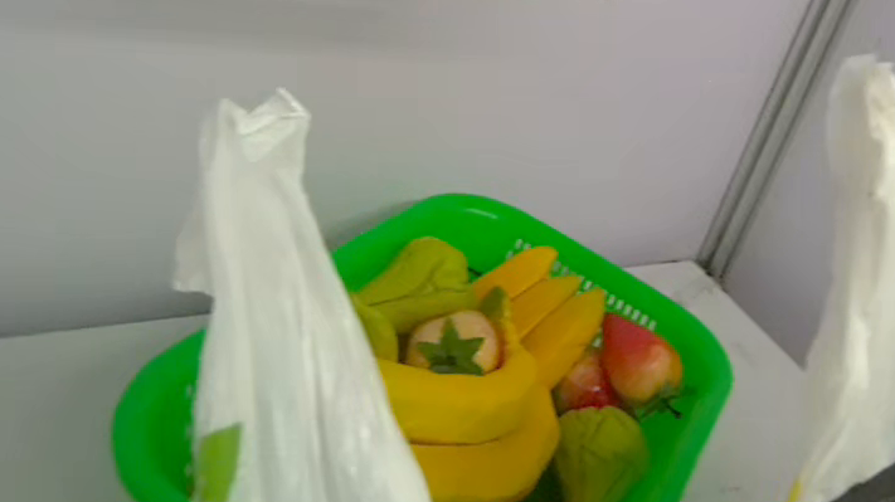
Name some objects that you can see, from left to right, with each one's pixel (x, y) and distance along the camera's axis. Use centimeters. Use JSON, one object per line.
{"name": "yellow banana", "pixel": [428, 407], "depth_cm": 46.8}
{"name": "yellow banana", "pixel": [557, 341], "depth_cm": 61.0}
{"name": "red apple", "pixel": [638, 365], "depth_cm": 61.2}

